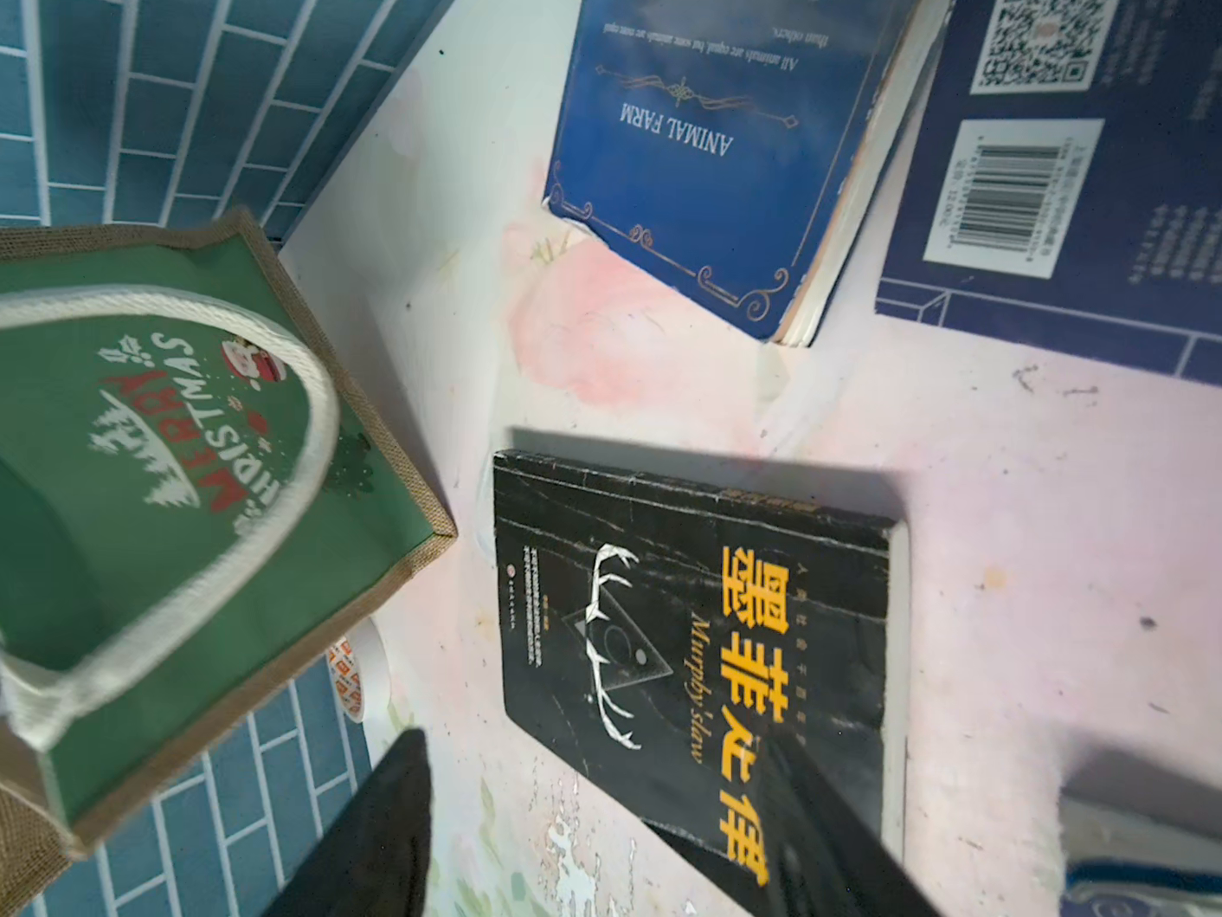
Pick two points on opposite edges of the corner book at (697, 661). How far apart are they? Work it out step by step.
Actual span ≈ 15.4 cm
Opposite edges: (691, 862), (704, 484)
Apparent span = √((704 - 691)² + (862 - 484)²) = 378 px
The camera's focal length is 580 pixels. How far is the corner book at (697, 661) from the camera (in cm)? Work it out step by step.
Distance from the camera = focal length · actual span / apparent span = 580 · 15.4 / 378 = 23.6 cm
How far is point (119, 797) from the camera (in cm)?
23.2
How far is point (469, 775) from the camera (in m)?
0.421
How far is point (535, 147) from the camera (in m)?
0.286
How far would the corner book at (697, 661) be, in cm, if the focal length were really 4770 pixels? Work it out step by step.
Distance from the camera = focal length · actual span / apparent span = 4770 · 15.4 / 378 = 194.3 cm
